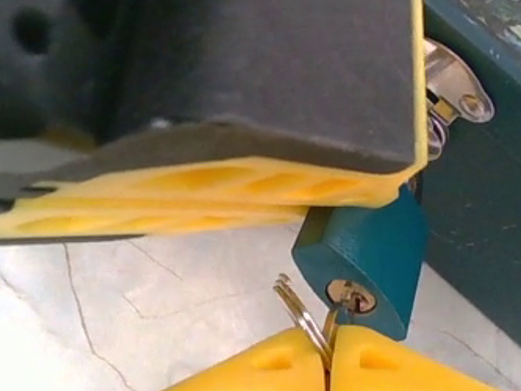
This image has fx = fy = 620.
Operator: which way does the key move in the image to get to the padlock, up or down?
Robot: Up
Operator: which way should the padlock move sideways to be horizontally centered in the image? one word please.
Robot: Left
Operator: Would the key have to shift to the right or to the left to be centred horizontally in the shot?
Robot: Left
